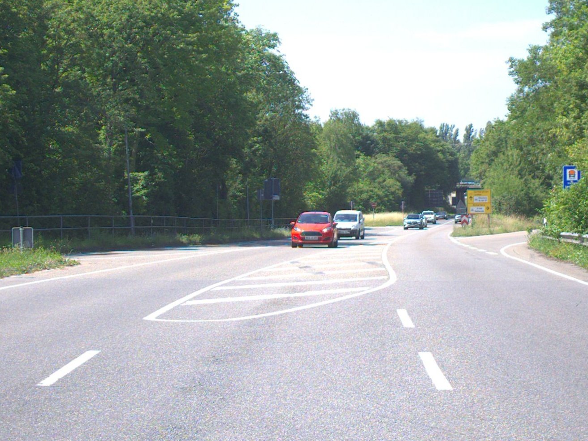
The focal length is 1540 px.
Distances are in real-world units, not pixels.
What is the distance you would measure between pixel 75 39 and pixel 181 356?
53375 mm

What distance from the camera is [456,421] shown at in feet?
34.2

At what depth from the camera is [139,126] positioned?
64.6 metres

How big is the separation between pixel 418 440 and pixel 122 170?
57.9m

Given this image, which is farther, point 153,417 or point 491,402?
point 491,402

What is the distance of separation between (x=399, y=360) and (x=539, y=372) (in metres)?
1.50

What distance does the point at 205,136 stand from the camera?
76.9m

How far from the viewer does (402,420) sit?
10.5m

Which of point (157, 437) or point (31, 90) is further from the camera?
point (31, 90)

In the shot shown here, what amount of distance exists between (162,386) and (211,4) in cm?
5928

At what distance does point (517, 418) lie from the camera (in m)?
10.5

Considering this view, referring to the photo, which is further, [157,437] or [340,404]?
[340,404]

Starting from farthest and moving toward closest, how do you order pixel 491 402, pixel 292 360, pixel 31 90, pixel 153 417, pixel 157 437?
pixel 31 90
pixel 292 360
pixel 491 402
pixel 153 417
pixel 157 437

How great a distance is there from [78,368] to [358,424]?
4.08 meters

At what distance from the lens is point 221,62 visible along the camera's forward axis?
237ft

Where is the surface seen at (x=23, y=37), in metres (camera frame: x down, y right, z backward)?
(-6.97, -10.34, -58.90)

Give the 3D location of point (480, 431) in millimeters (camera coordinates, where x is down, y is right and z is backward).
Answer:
(1352, 1200, -9887)

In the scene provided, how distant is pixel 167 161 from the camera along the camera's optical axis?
75707 mm

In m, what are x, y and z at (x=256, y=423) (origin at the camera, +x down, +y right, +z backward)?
(1.35, -0.26, -10.32)

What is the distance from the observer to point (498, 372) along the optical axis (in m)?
13.3

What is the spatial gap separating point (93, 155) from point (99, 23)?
7.19 m

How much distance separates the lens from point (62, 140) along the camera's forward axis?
62405 millimetres

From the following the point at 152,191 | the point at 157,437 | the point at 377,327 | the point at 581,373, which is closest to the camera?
the point at 157,437
